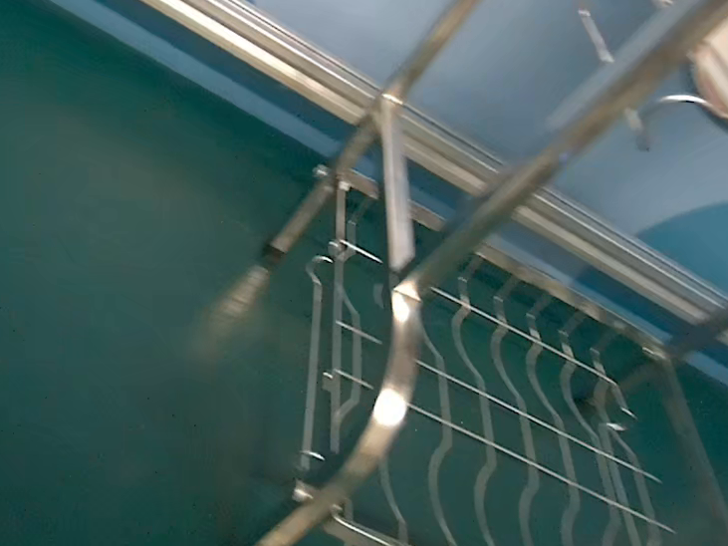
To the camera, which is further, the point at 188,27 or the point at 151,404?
the point at 188,27

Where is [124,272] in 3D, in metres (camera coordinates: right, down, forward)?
(-0.151, 0.001, 0.398)

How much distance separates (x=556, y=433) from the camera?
1.870ft

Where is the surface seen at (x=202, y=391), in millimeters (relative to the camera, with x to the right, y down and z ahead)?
(-98, 66, 390)

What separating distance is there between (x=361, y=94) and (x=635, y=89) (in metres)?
0.33

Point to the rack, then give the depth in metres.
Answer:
[396,361], 0.273 metres

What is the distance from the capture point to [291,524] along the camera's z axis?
302mm

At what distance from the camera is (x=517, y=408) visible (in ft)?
1.88

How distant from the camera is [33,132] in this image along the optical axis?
410 millimetres

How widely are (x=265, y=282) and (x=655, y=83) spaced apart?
29.5cm

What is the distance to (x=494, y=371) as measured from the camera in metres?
0.58

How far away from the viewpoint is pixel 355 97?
21.42 inches

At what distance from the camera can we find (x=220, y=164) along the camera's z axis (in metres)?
0.51

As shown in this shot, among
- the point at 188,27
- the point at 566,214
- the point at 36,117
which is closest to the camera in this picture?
the point at 36,117

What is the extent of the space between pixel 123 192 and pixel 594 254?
413 millimetres

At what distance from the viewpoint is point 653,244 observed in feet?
2.28

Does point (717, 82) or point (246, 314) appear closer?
point (717, 82)

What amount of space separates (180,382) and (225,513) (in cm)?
7.3
